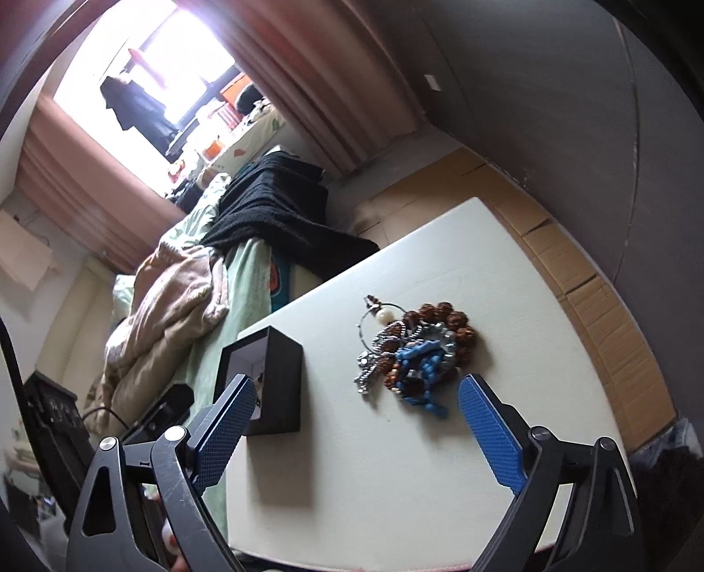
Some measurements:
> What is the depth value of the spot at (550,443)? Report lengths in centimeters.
6.1
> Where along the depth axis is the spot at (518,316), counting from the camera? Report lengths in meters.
0.205
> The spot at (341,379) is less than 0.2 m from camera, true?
no
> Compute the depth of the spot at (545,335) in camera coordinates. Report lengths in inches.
7.2
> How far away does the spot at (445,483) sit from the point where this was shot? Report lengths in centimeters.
17.0
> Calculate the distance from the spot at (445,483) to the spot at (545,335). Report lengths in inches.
5.6
